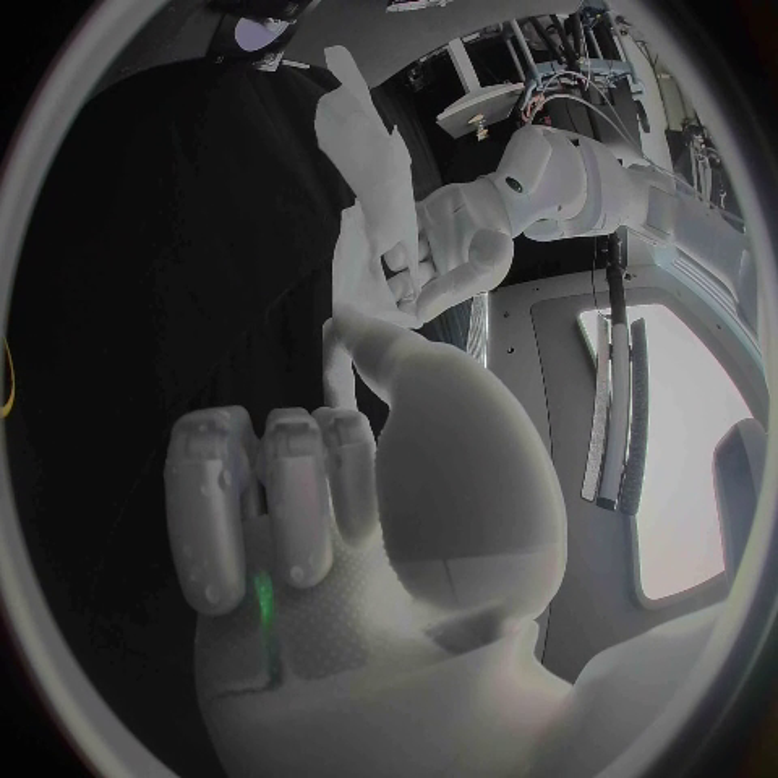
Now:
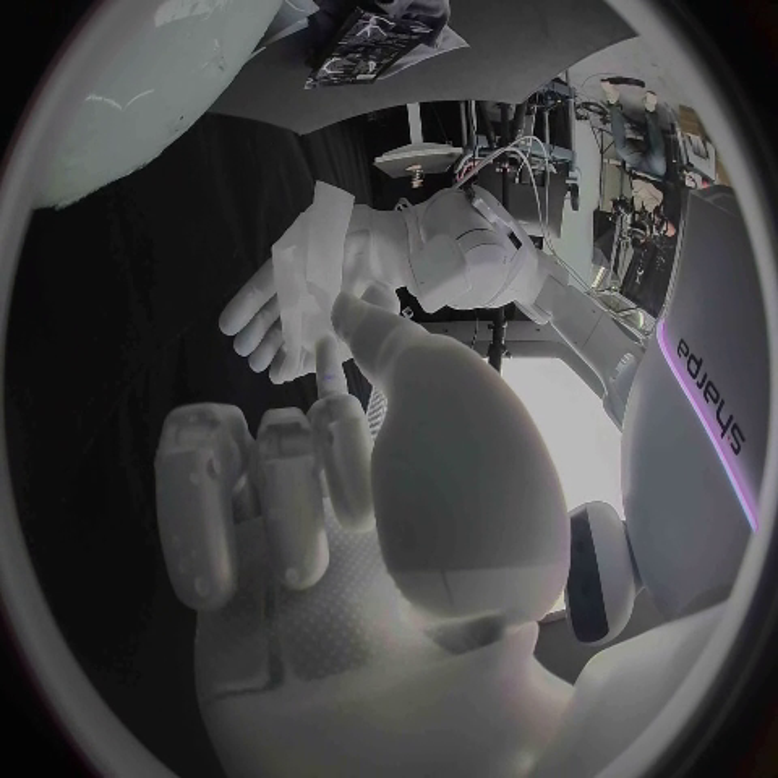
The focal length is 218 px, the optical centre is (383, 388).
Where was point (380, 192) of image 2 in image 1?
[449, 157]
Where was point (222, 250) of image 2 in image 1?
[311, 217]
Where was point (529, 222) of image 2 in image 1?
[609, 146]
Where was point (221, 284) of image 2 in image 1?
[314, 248]
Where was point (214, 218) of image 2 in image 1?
[298, 187]
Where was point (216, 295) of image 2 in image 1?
[311, 259]
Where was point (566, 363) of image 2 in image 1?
[668, 310]
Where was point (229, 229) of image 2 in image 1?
[314, 197]
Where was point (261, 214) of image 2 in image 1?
[342, 184]
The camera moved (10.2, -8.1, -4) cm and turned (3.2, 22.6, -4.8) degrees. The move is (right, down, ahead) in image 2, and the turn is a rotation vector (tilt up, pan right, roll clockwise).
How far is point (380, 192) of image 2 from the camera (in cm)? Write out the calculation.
In image 1: (449, 157)
Lens distortion: too large to triangulate
Estimated depth ≈ 227.2 cm
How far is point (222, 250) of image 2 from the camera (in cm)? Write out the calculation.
In image 1: (311, 217)
Lens distortion: too large to triangulate
Estimated depth ≈ 52.4 cm
